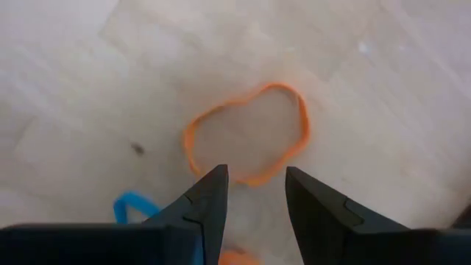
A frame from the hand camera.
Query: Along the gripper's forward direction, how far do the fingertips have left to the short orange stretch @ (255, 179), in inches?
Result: 0.5 in.
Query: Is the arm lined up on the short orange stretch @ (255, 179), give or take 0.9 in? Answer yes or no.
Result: yes
